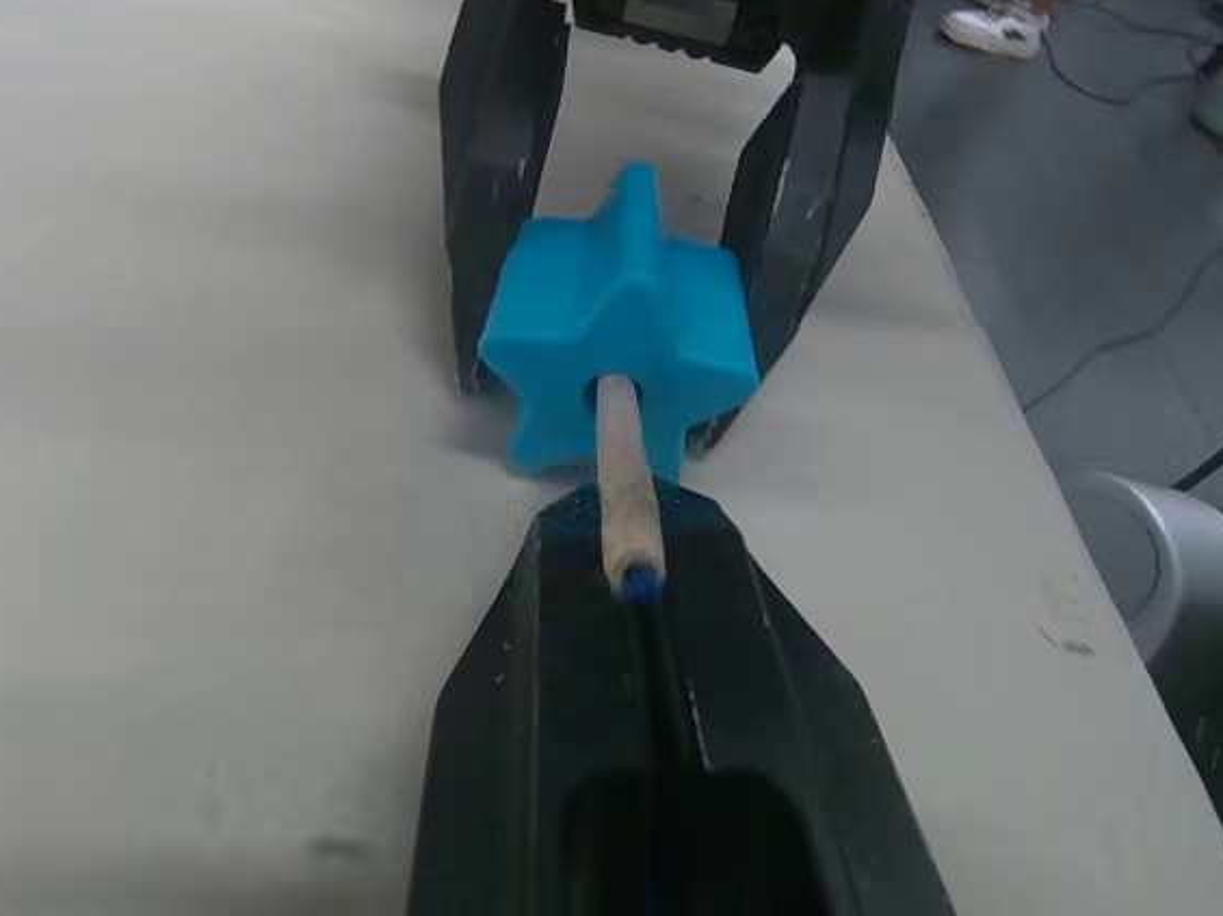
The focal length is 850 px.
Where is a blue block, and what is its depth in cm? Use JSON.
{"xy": [600, 295], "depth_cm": 9.6}
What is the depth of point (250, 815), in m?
0.085
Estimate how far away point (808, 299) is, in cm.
11.0
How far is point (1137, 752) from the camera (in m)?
0.105
